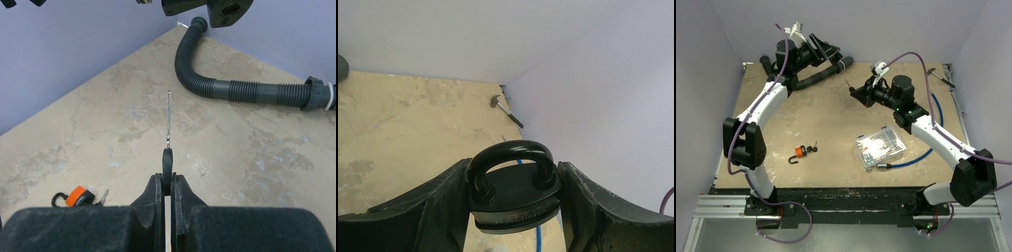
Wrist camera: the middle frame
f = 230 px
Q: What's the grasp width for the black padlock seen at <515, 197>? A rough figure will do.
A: 5 cm.
